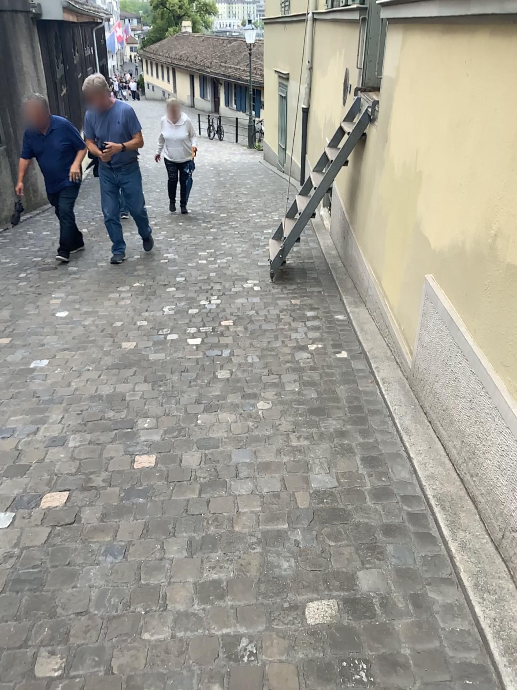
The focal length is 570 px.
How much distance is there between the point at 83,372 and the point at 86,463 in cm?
97

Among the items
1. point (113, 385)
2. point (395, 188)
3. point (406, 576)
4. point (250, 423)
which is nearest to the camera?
point (406, 576)

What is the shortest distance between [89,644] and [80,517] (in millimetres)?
576

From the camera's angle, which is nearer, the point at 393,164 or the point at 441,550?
the point at 441,550

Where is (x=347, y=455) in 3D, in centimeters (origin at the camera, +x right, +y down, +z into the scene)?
(39, 51, 248)

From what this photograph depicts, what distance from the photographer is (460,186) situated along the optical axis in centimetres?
226

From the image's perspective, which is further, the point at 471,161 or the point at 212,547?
the point at 471,161

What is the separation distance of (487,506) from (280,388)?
137 cm

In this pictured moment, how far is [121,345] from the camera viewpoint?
3707 mm

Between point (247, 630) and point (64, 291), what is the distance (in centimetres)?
387

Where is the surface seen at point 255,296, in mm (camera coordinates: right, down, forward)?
(-13, -327, 4562)

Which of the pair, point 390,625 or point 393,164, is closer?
point 390,625

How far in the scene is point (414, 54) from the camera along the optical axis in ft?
9.98

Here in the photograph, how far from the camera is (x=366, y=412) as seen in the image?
2824mm

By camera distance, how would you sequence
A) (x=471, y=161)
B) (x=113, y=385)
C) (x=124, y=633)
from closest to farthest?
(x=124, y=633)
(x=471, y=161)
(x=113, y=385)

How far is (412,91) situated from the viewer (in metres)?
3.11

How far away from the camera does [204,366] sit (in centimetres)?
335

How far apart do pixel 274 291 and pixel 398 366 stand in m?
1.77

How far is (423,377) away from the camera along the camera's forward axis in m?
2.64

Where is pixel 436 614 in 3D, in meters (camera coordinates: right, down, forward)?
(0.52, 0.81, 1.66)

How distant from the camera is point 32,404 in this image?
2.97 m

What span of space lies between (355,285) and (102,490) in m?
2.86

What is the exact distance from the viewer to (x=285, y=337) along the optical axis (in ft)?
12.4
